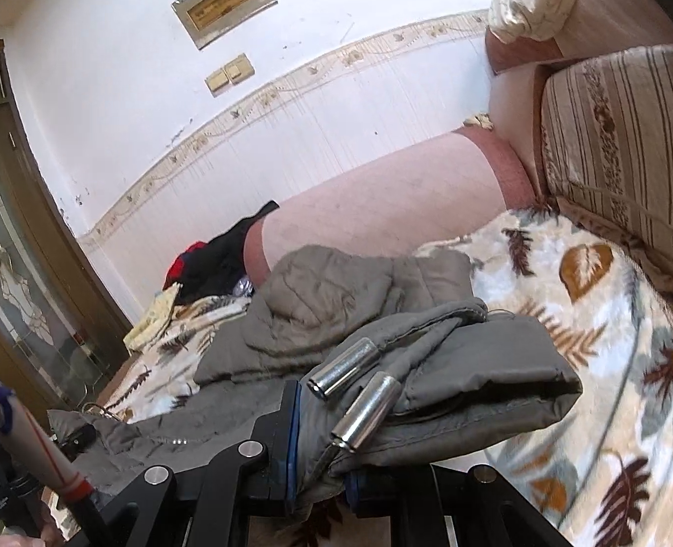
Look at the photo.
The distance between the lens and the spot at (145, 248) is 1156 millimetres.
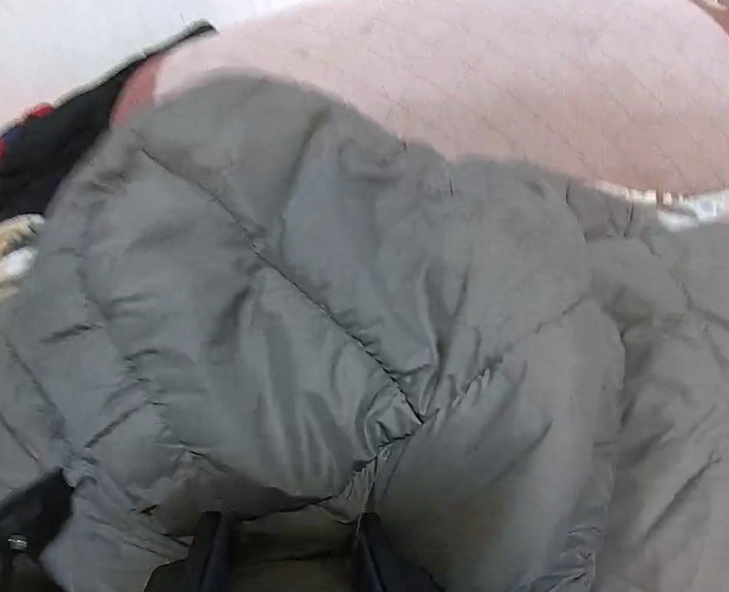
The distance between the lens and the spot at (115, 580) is 104 millimetres.
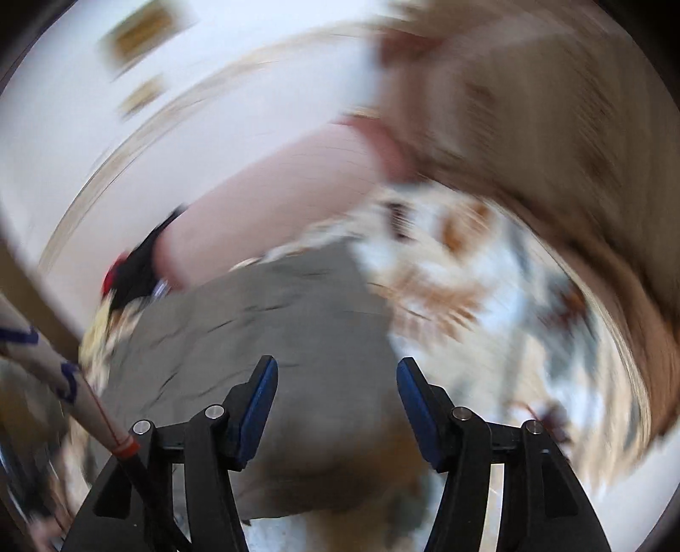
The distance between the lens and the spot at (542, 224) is 314 millimetres.
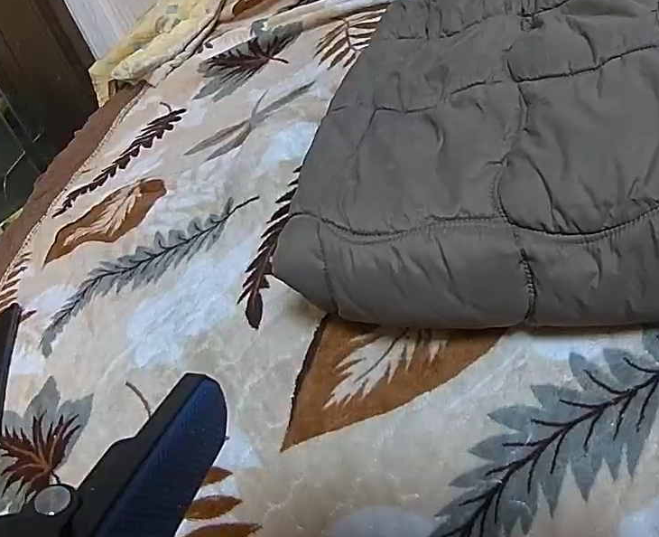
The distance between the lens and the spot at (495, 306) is 247 millimetres.
